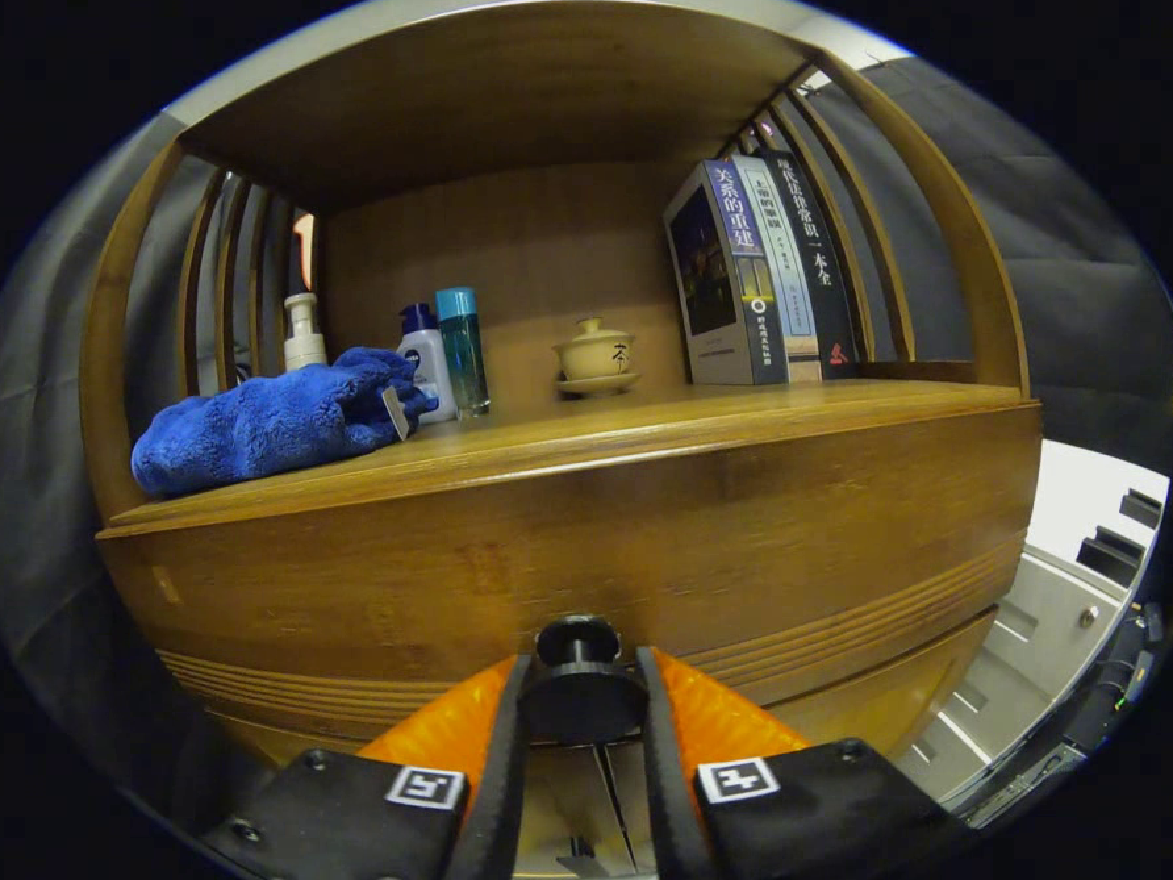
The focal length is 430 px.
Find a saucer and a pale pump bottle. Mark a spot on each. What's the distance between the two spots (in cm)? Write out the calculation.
Saucer: pixel (598, 386), depth: about 42.9 cm
Pale pump bottle: pixel (422, 340), depth: about 40.4 cm
Gap across the image: about 19.2 cm
Depth gap = 42.9 - 40.4 = 2.5 cm
Straight-line distance = sqrt(gap across the image^2 + depth gap^2) = sqrt(19.2^2 + 2.5^2) = 19.4 cm
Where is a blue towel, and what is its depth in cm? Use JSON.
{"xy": [305, 418], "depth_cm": 17.7}
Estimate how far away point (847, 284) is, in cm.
30.6
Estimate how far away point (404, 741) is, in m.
0.087
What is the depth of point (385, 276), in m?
0.449
